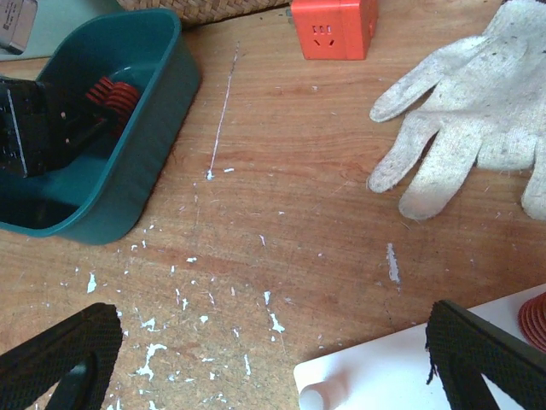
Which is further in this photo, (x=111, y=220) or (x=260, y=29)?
(x=260, y=29)

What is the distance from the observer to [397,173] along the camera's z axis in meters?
0.229

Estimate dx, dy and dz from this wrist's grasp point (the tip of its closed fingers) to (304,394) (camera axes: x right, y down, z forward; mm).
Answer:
(14, 49, 46)

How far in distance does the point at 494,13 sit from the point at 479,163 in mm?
160

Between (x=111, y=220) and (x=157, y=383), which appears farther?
(x=111, y=220)

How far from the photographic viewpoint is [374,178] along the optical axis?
24.0cm

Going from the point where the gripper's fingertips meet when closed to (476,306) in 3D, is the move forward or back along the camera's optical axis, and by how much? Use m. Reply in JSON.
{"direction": "forward", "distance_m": 0.089}

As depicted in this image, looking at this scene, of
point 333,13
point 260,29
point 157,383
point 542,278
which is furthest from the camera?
point 260,29

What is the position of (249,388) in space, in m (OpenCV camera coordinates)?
(-0.014, 0.122, 0.217)

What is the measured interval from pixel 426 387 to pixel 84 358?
0.565 feet

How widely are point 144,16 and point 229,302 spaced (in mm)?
295

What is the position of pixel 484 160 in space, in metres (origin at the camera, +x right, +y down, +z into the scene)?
(0.139, -0.028, 0.213)

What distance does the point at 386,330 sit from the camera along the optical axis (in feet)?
0.679

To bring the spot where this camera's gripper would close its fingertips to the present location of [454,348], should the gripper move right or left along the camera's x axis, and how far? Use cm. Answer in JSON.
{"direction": "right", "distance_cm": 4.5}

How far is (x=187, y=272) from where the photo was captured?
268 millimetres

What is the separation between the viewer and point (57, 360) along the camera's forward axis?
0.070m

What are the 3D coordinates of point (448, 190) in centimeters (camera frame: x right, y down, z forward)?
(12.0, -0.9, 22.2)

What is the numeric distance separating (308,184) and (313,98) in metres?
0.088

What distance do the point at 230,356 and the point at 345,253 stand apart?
108 mm

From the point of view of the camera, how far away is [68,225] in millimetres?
241

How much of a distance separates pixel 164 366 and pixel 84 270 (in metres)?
0.125

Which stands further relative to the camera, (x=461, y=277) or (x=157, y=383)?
(x=157, y=383)

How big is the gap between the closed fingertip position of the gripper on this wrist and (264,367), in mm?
146

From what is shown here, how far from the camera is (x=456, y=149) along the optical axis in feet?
0.727

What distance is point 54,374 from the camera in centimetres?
6.9

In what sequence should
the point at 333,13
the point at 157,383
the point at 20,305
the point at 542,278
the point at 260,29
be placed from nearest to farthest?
1. the point at 542,278
2. the point at 157,383
3. the point at 333,13
4. the point at 20,305
5. the point at 260,29

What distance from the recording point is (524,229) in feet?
0.677
